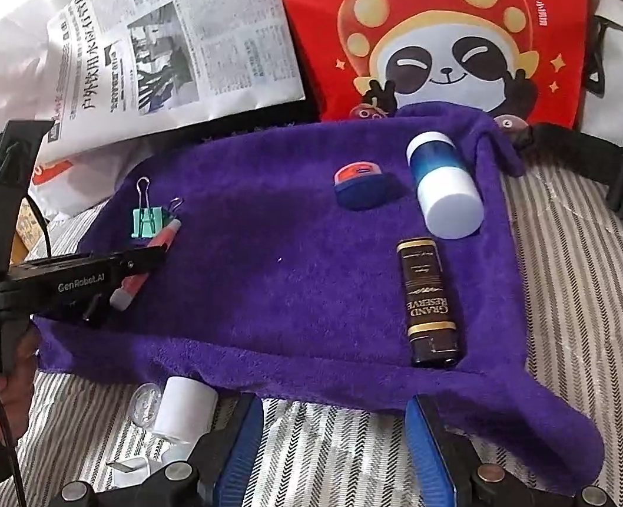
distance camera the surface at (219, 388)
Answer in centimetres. 17.0 centimetres.
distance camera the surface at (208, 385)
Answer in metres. 0.167 metres.
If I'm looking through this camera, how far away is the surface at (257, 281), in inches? 9.0 inches.
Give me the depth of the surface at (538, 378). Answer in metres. 0.140 metres.
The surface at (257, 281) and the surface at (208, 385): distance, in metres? 0.079 metres.
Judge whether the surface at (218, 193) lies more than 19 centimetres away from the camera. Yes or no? Yes.
